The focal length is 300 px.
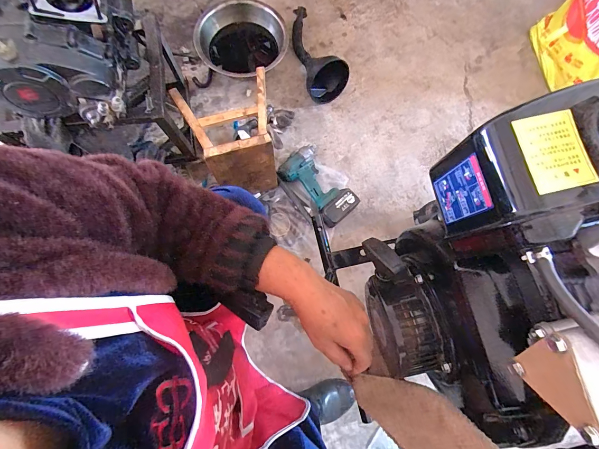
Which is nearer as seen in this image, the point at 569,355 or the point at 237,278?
the point at 569,355

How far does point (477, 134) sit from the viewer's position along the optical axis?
8.95 inches

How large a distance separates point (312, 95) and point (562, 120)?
0.883 meters

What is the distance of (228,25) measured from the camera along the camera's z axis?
1.018 metres

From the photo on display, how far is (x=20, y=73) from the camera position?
19.64 inches

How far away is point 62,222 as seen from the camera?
0.205m

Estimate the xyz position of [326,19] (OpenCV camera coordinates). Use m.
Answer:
(0.099, -0.760, 1.119)

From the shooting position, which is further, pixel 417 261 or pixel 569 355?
pixel 417 261

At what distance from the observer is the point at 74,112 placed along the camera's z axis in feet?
1.964

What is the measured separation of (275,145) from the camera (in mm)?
953

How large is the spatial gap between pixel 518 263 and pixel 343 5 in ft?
3.873

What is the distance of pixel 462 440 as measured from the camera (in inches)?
13.12

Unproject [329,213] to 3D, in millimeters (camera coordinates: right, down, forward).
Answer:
(85, -31, 859)

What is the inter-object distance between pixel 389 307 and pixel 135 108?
0.676 metres

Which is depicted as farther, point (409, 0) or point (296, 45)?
point (409, 0)

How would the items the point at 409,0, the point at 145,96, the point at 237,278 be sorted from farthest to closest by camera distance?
the point at 409,0 > the point at 145,96 > the point at 237,278

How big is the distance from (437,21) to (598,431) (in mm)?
1314

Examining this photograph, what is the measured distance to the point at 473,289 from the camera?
35.4 centimetres

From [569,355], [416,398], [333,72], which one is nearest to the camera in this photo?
[569,355]

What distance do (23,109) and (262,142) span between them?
0.454 metres

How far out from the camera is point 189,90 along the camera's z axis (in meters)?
1.009

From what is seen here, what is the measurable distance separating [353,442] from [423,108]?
3.383 feet

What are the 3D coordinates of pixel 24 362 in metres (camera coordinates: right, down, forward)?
(-0.109, 0.054, 0.119)
